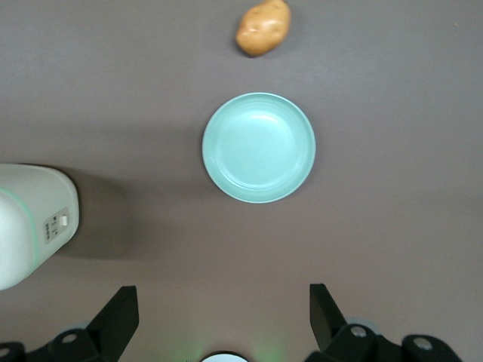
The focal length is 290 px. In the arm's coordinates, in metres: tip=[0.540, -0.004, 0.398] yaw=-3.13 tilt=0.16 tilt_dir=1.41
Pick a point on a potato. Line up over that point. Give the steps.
Potato: at (264, 26)
Spot straight below the gripper: (245, 150)
Gap right in the picture ≈ 0.035 m
Gap up in the picture ≈ 0.199 m
Picture right, in the arm's axes = (cos(yaw), sin(yaw)) = (cos(-3.13), sin(-3.13)) = (-1.000, -0.012)
Picture up, in the arm's axes = (-sin(yaw), cos(yaw)) = (0.012, -1.000)
Move = gap right × picture right + gap up × picture up = 0.035 × (-1.000, -0.012) + 0.199 × (0.012, -1.000) = (-0.033, -0.199) m
Goal = tip + move = (0.540, -0.004) + (-0.033, -0.199) = (0.507, -0.203) m
Distance to move = √((-0.033)² + (-0.199)²) = 0.202 m
Lined up to begin with (within 0.02 m)? 0.202 ≥ 0.02, so no
